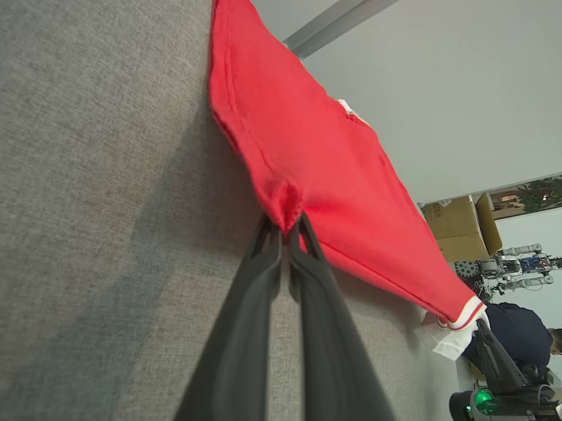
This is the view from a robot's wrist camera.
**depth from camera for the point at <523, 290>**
2299mm

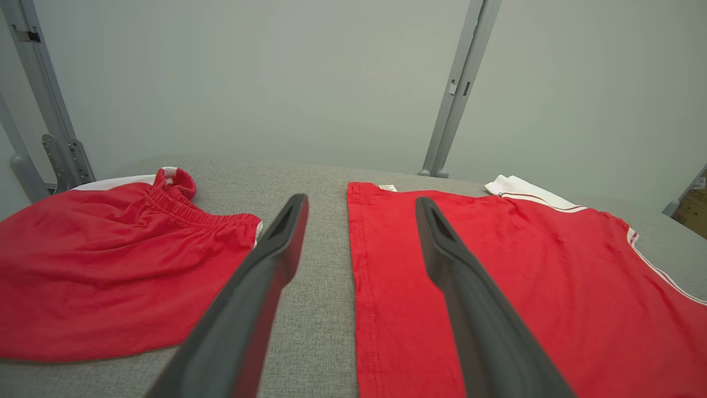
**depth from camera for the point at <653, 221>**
429mm

